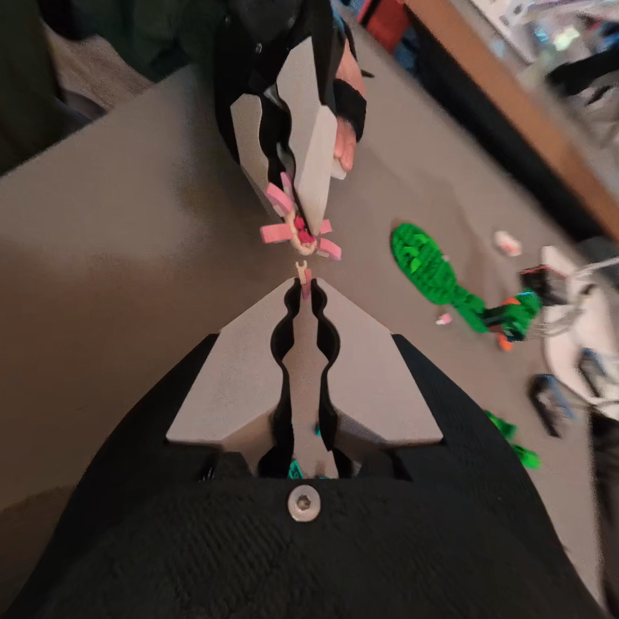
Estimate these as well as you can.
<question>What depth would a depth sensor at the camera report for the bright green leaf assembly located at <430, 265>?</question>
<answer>286 mm</answer>
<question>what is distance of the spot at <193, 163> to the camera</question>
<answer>209 mm</answer>
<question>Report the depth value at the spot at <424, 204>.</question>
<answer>332 mm</answer>
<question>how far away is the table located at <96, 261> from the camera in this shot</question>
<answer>162 mm</answer>
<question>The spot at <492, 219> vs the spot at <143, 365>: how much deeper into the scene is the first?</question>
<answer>239 mm</answer>
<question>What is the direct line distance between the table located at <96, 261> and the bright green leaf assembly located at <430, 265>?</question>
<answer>273 mm</answer>
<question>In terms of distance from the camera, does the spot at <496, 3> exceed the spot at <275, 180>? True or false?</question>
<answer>True</answer>
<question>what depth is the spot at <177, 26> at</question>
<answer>204 mm</answer>
